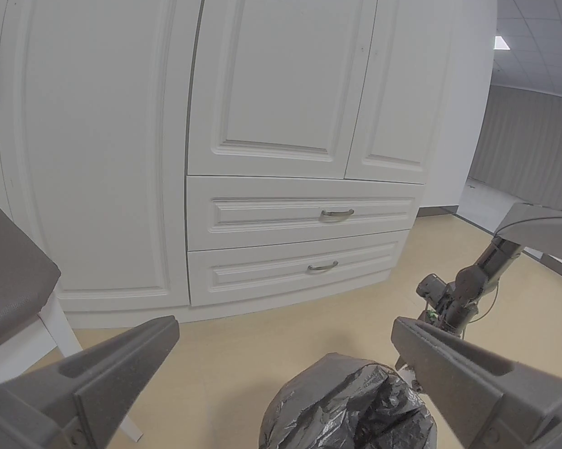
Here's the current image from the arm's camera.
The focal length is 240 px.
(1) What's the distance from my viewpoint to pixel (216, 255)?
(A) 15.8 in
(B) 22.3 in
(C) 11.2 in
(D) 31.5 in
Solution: B
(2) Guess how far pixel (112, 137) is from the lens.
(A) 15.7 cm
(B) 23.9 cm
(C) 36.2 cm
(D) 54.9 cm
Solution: C
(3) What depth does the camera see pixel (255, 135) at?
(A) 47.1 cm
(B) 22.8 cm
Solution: A
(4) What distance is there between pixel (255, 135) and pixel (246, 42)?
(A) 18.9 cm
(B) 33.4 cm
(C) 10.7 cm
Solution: A
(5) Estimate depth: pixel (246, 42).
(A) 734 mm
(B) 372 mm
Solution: B
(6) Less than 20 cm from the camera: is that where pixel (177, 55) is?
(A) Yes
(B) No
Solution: B
